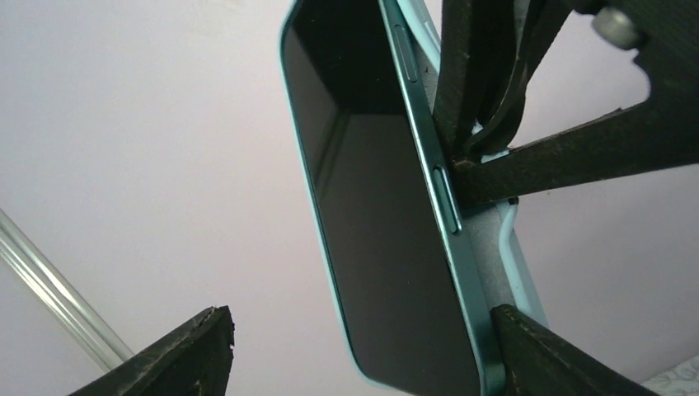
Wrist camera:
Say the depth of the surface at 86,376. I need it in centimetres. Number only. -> 51.9
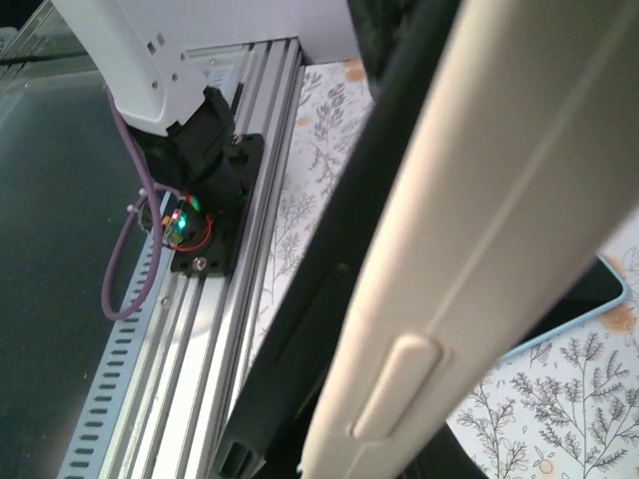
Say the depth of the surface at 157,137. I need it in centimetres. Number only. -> 38.0
